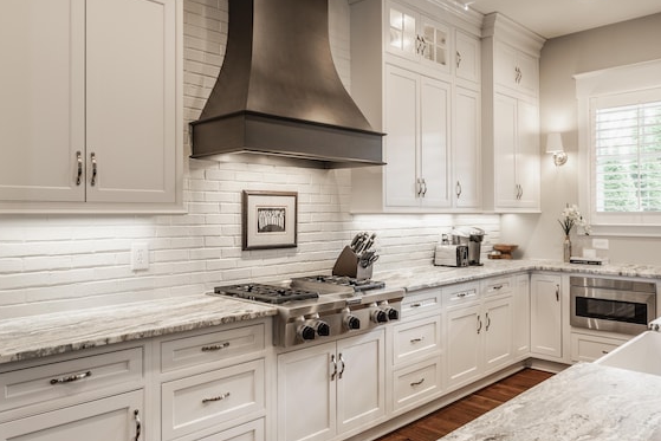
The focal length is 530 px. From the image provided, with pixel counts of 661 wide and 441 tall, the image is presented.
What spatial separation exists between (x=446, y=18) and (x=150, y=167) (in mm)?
2846

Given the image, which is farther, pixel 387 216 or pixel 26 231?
pixel 387 216

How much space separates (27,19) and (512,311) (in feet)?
12.9

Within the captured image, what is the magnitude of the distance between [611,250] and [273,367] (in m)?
3.58

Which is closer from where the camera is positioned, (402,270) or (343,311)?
(343,311)

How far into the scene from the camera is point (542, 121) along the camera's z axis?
204 inches

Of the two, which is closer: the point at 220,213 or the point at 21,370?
the point at 21,370

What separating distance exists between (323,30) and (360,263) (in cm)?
145

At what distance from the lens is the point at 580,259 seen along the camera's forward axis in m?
4.73

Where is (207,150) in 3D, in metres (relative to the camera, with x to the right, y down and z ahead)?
(-0.65, -0.37, 2.76)

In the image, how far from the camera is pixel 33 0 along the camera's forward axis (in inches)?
81.2

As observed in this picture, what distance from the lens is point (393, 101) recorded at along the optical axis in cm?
371

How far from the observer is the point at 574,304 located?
4400 mm

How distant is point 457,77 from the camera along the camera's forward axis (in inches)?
169

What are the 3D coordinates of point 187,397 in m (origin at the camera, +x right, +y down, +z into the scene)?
(-0.61, 0.76, 2.24)

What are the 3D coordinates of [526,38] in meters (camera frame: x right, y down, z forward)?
(1.82, -1.69, 4.91)

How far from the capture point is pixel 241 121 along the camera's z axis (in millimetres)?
2545

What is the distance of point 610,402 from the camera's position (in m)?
1.28

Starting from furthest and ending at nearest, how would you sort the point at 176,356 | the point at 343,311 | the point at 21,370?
the point at 343,311
the point at 176,356
the point at 21,370

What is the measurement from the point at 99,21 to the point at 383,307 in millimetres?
2044

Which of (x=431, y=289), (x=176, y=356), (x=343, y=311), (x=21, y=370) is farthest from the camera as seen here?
(x=431, y=289)

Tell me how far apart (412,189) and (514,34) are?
1.99 m

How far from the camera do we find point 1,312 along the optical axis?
225 cm
